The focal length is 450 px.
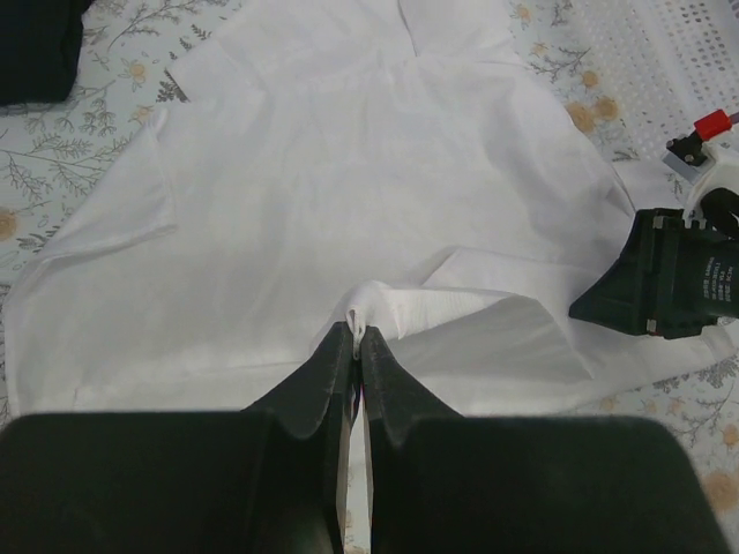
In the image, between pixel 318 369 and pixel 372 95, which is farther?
pixel 372 95

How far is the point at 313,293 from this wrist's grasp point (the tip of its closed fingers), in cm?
26.3

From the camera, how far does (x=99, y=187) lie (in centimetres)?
39.5

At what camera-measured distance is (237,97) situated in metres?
0.43

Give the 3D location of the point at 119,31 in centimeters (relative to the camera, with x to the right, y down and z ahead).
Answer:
(-22.9, -23.7, 42.5)

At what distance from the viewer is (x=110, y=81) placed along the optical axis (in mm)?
415

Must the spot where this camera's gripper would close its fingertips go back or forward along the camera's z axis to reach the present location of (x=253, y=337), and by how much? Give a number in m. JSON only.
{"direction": "forward", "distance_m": 0.244}

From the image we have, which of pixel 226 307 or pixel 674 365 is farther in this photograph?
pixel 674 365

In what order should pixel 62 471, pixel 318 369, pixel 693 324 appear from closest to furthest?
pixel 62 471, pixel 318 369, pixel 693 324

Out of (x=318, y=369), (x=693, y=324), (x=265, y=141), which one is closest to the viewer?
(x=318, y=369)

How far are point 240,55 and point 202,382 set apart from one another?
31.1 centimetres

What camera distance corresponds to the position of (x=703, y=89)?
20.60 inches

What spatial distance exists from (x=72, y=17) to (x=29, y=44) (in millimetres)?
48

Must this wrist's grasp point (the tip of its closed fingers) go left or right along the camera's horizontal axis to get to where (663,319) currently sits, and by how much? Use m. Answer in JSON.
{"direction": "right", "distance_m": 0.230}

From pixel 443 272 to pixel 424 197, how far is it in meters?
0.08

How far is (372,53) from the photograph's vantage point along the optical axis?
1.521ft

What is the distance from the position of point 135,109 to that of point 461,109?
1.043 ft

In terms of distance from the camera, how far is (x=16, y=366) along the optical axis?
36.0 cm

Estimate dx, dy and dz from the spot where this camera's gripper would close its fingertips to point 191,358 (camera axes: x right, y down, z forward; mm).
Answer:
(-142, 47, 232)

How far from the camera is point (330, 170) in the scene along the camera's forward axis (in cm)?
43.4

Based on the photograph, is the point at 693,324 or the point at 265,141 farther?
the point at 265,141

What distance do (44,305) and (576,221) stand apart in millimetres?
502

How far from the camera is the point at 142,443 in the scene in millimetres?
32

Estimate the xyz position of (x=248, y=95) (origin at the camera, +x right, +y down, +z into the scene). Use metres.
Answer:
(-0.107, -0.179, 0.433)

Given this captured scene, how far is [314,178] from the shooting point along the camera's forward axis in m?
0.43

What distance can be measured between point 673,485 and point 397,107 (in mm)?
467

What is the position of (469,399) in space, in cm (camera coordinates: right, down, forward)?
(9.9, 10.8, 41.2)
